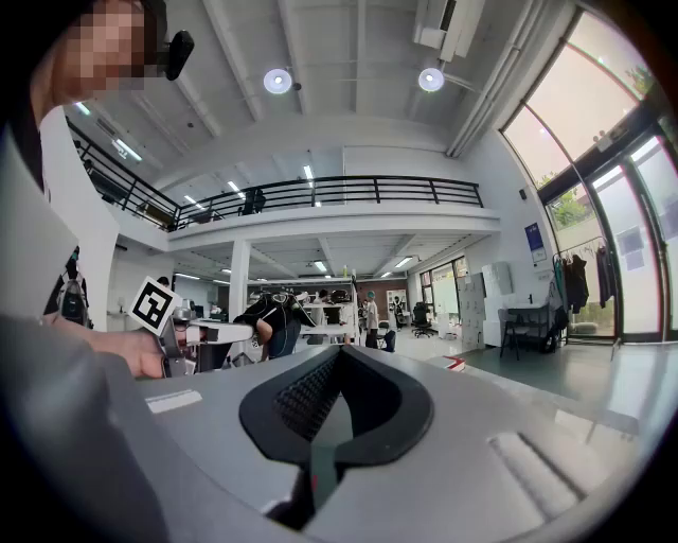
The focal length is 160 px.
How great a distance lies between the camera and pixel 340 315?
3.148 meters

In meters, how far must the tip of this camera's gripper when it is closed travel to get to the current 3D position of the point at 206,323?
0.211

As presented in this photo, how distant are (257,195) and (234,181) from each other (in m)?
2.933

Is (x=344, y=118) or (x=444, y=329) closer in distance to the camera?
(x=344, y=118)

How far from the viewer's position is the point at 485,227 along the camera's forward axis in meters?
2.641

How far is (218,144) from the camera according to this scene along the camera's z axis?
322.1 centimetres

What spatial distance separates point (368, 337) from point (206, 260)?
5383 millimetres

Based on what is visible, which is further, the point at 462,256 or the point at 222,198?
the point at 462,256

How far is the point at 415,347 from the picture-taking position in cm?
403.1

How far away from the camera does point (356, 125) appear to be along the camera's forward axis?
10.925 feet

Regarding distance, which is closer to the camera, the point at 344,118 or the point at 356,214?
the point at 356,214

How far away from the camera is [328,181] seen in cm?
329.8

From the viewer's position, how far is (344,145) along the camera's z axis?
3493 millimetres

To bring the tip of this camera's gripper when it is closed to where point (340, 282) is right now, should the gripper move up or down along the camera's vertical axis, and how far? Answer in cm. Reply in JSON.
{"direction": "down", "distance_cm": 22.0}

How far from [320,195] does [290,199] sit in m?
0.683

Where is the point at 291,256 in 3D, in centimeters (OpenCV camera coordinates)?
(-147.4, -32.9, 456.2)

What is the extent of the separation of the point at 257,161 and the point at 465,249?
665.9 centimetres

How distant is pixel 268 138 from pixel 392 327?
24.054ft

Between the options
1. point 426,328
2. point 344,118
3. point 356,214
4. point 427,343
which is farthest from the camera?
point 426,328

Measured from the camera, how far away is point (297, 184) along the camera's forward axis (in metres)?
3.153

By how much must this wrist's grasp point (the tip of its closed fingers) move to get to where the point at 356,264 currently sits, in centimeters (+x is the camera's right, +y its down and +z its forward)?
(51.8, -14.9, 551.0)

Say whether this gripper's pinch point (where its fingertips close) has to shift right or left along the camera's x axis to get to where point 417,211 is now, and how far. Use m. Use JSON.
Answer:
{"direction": "right", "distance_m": 1.387}

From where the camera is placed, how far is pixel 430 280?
18.949 feet

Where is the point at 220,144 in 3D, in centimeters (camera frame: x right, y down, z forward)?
(-346.9, -351.0, 323.4)

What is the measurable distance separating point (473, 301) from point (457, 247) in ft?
5.608

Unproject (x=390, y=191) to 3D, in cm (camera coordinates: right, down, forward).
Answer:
(100.7, -158.2, 307.6)

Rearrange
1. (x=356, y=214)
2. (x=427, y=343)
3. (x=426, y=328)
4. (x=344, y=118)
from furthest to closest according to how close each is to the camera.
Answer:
1. (x=426, y=328)
2. (x=427, y=343)
3. (x=344, y=118)
4. (x=356, y=214)
